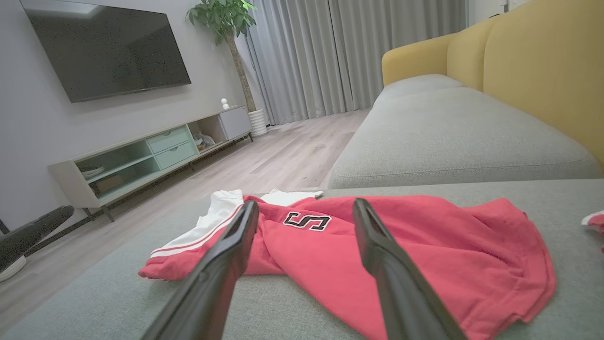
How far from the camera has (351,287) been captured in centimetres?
20.6

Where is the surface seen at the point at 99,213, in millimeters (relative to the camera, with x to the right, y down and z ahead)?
(-1699, 199, 1908)

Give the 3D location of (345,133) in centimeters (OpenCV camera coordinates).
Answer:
(43.7, -57.2, 238.0)

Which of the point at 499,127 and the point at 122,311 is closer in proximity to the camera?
the point at 122,311

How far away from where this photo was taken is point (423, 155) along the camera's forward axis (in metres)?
0.54

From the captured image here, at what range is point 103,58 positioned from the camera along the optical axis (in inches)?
72.57

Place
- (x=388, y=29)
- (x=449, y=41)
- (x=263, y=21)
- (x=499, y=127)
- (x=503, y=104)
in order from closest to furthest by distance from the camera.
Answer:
(x=499, y=127), (x=503, y=104), (x=449, y=41), (x=388, y=29), (x=263, y=21)

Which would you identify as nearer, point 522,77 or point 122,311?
point 122,311

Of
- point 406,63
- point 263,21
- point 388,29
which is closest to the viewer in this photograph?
point 406,63

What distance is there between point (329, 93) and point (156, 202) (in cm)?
283.9

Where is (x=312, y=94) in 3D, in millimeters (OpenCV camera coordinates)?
(155, -1513, 3694)

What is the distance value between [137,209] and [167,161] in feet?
1.66

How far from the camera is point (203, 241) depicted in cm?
33.8

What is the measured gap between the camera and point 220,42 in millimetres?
3132

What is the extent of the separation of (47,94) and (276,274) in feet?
7.79

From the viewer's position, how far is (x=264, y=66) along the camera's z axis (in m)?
3.75

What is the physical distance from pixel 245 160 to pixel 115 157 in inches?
42.49

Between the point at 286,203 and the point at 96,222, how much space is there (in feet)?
7.00

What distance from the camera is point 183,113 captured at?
8.636 ft

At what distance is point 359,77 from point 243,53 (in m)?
1.81

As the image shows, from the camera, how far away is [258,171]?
6.334ft

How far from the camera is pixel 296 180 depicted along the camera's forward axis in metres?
1.55
